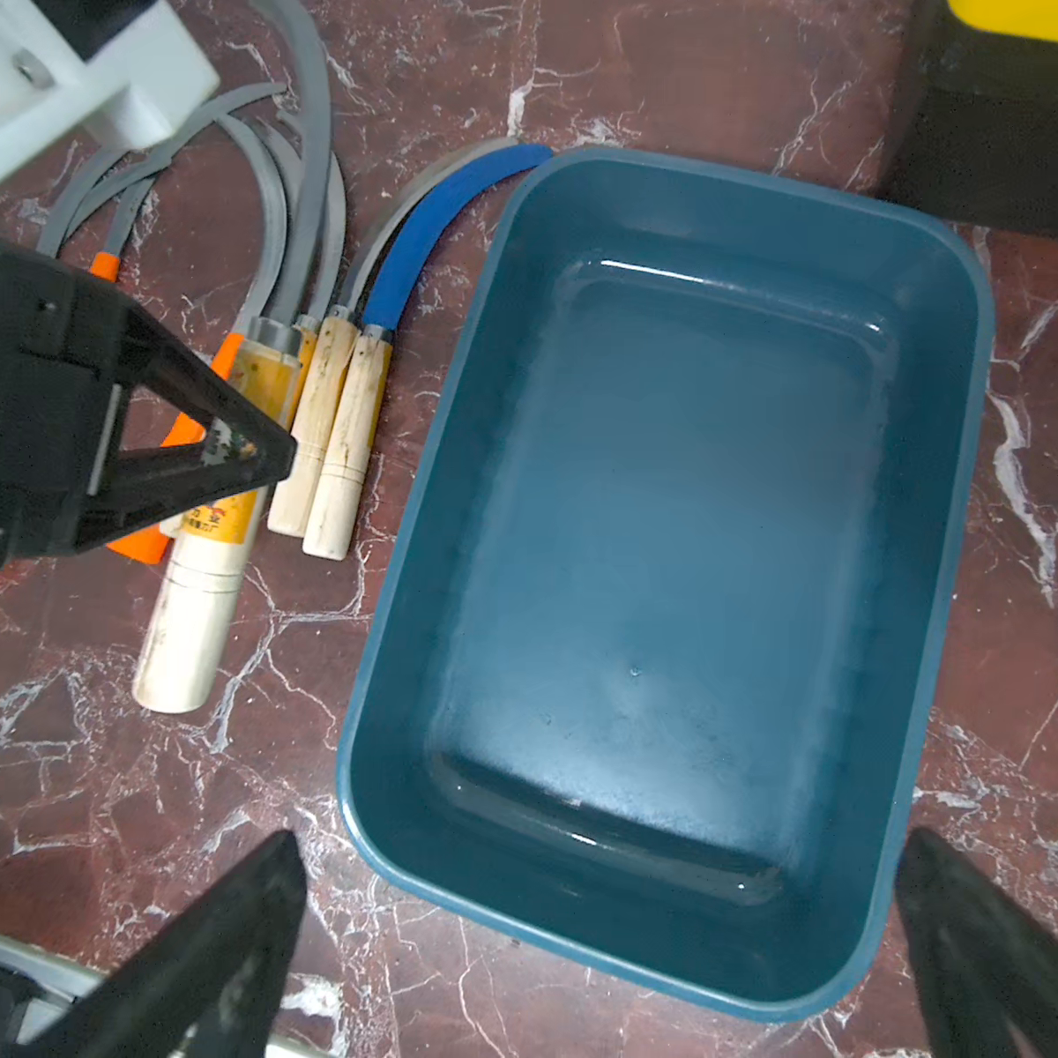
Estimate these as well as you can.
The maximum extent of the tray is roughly 35.5cm.
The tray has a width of 25.2cm.
